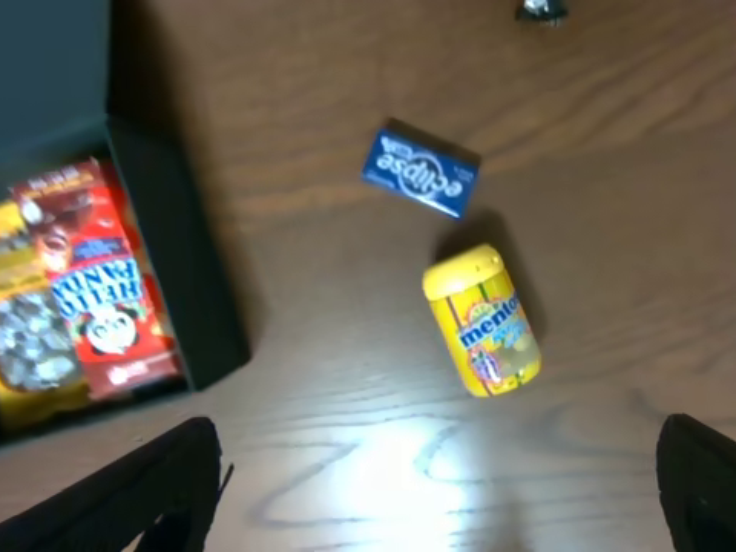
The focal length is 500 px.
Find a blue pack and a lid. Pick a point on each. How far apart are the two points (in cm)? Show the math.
Blue pack: pixel (408, 169), depth ≈ 34.7 cm
Lid: pixel (476, 266), depth ≈ 31.9 cm
Gap in the image plane ≈ 8.1 cm
Depth gap = 34.7 − 31.9 = 2.8 cm
Distance = √(gap in the image plane² + depth gap²) = √(8.1² + 2.8²) = 8.6 cm
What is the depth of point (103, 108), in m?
0.30
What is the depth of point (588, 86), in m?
0.36
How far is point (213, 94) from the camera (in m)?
0.38
